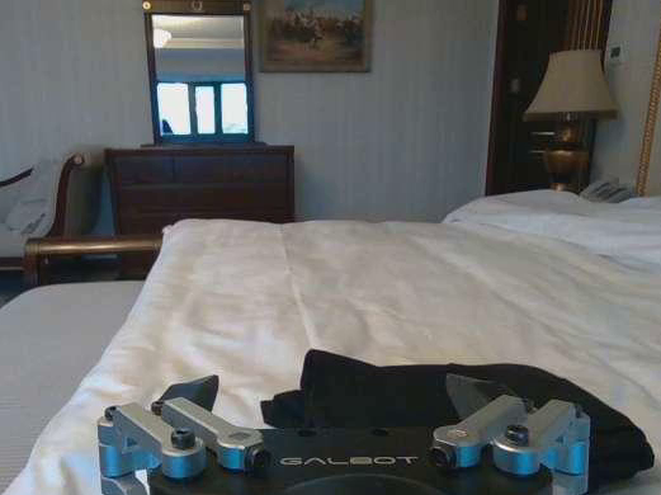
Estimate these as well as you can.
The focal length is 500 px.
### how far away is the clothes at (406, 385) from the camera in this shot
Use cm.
It's roughly 50.4 cm from the lens.

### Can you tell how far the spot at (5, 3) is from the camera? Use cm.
Its depth is about 316.2 cm.

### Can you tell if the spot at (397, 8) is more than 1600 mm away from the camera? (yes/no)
Yes

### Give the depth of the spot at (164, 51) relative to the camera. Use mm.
About 3367 mm from the camera.

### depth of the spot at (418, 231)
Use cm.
158.0 cm or so.

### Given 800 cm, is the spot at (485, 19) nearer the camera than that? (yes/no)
Yes

